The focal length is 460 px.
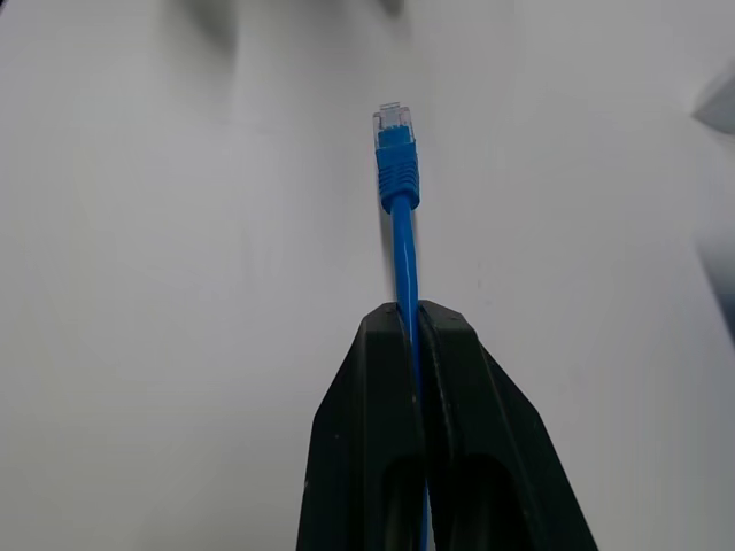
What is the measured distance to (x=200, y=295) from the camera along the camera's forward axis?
0.382 ft

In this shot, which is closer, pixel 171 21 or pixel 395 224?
pixel 395 224

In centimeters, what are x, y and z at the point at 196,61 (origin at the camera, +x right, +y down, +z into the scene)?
(-5.6, -7.4, 15.0)

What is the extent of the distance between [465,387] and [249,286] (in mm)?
69

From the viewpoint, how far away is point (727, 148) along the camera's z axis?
0.567ft

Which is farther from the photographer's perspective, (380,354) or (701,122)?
(701,122)

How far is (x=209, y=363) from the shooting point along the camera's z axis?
10.9 centimetres

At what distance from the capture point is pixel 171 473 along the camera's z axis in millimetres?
97

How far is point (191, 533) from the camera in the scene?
92 millimetres

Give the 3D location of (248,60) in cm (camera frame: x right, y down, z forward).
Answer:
(-3.9, -7.6, 15.3)

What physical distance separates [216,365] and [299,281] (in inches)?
1.17

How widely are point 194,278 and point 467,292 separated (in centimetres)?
7.4

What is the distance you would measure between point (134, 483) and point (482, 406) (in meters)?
0.08

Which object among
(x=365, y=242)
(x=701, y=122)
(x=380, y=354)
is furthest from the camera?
(x=701, y=122)

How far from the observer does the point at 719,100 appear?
6.39 inches

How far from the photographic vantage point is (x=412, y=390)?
2.67 inches

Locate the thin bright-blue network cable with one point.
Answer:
(397, 194)

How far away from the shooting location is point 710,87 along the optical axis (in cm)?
16.5
